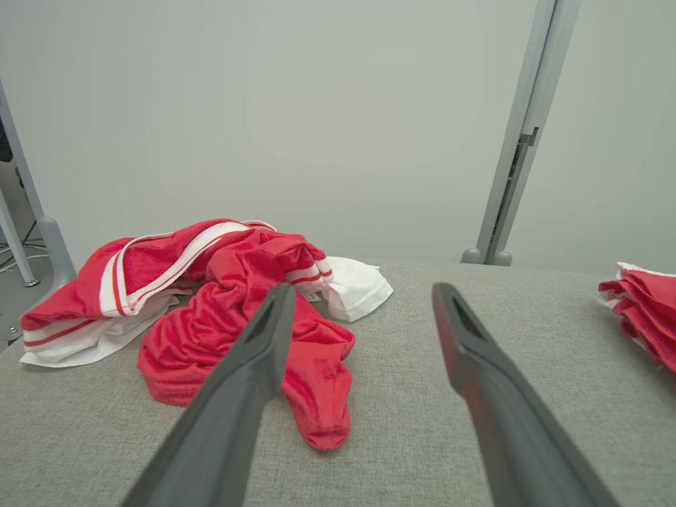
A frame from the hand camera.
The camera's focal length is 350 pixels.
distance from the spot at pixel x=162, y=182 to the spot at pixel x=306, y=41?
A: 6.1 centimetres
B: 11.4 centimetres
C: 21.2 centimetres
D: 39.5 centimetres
D
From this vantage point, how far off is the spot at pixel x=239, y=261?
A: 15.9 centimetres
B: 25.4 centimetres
B
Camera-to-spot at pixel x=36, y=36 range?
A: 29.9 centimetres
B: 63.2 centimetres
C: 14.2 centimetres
B
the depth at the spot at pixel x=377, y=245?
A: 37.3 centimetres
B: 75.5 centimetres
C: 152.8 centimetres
B
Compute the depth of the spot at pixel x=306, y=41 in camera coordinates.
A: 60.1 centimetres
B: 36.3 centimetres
A
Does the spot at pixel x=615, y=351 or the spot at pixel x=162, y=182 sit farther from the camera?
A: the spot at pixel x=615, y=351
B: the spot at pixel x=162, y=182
B
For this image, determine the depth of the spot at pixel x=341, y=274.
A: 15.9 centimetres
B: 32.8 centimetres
B
